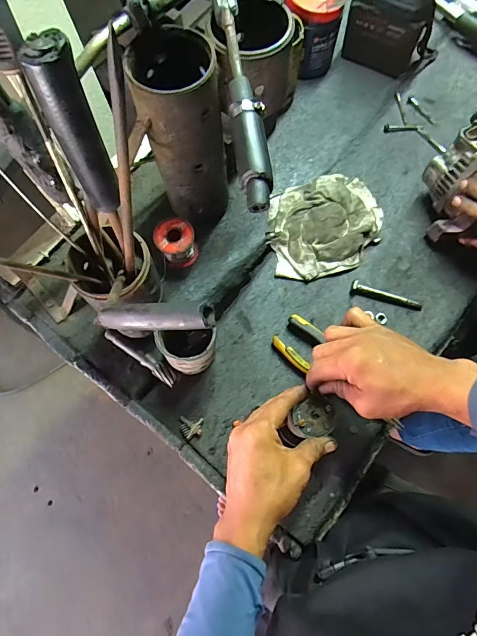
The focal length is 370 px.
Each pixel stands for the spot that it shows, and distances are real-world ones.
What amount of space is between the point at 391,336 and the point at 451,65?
0.60m

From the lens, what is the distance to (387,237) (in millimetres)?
570

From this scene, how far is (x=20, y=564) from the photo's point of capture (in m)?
1.24

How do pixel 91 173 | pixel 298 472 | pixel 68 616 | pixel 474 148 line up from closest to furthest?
pixel 91 173 < pixel 298 472 < pixel 474 148 < pixel 68 616

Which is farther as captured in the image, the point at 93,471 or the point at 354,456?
the point at 93,471

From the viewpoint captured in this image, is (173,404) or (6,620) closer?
(173,404)

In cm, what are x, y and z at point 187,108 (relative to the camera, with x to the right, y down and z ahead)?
(-5.1, -20.8, 37.0)

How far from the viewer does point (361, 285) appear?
0.54m

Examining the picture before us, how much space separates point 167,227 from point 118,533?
114.8 cm

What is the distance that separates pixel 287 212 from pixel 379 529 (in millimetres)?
432

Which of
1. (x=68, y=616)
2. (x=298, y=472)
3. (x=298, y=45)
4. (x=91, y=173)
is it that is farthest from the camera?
(x=68, y=616)

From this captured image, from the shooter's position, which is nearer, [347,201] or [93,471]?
[347,201]

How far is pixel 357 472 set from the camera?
0.49m

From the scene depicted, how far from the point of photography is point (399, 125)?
617mm

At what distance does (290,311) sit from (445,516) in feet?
1.04

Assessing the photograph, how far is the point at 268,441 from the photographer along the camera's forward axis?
365 millimetres

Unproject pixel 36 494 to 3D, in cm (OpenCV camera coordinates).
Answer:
(-69.2, 60.6, 128.1)

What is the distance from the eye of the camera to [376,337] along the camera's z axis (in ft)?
1.22

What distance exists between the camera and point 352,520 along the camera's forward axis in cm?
44.9

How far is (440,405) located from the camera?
33.3 cm

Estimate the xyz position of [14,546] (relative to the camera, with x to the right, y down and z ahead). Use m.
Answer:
(-0.752, 0.768, 1.254)

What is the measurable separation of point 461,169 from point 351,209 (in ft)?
0.48

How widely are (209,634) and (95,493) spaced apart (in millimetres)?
1123
